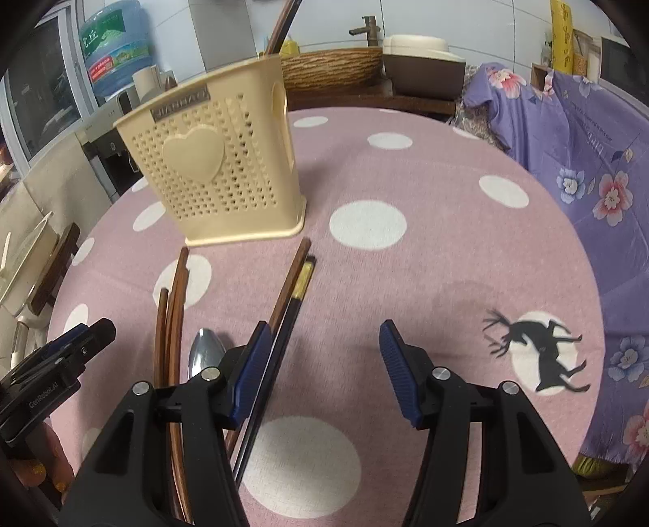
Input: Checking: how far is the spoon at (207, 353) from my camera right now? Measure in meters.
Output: roughly 0.14 m
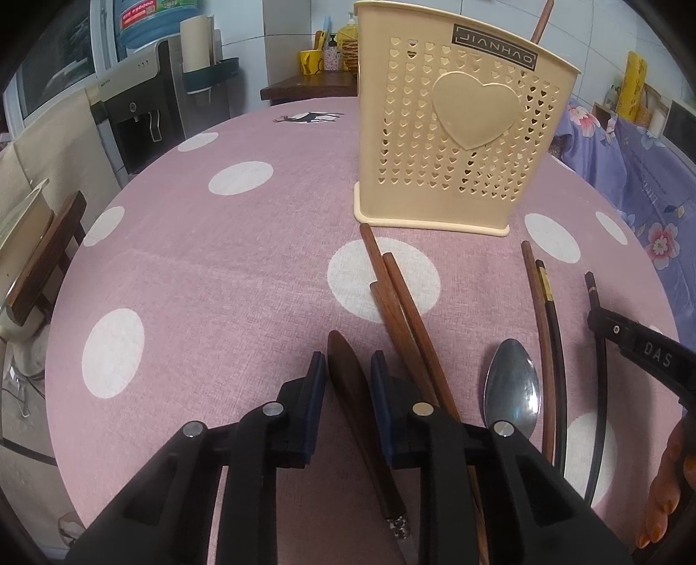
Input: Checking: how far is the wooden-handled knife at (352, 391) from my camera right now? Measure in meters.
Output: roughly 0.11 m
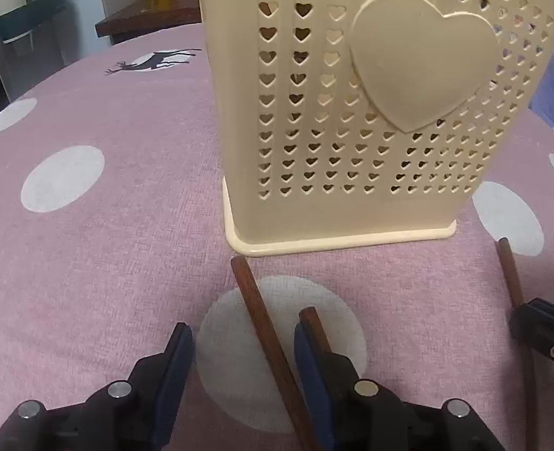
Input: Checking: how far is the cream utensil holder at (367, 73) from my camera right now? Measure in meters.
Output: roughly 0.08 m
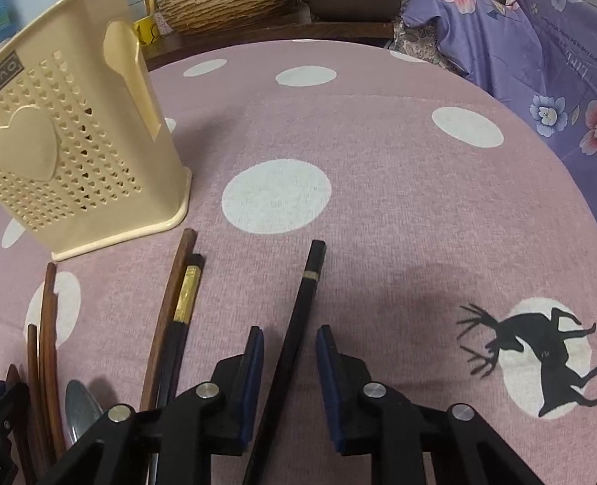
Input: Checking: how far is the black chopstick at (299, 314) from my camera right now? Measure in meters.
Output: roughly 0.13 m
